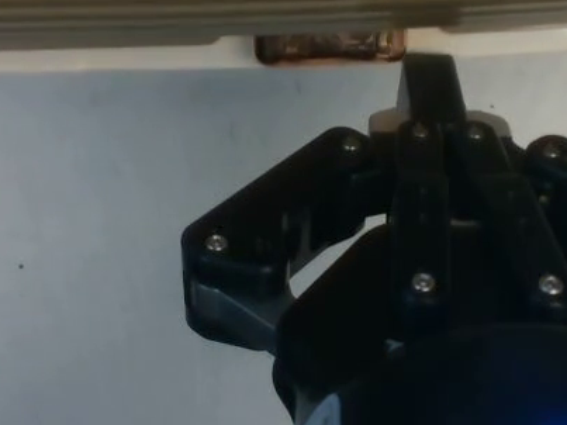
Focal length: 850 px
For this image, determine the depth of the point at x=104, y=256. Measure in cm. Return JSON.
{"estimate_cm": 44.3}
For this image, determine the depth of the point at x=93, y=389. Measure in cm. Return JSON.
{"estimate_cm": 48.0}
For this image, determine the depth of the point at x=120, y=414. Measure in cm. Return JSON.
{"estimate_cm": 48.7}
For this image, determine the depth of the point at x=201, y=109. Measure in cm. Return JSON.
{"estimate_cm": 40.5}
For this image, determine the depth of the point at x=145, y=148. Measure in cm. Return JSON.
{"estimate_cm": 41.5}
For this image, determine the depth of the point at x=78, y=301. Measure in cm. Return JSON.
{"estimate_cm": 45.6}
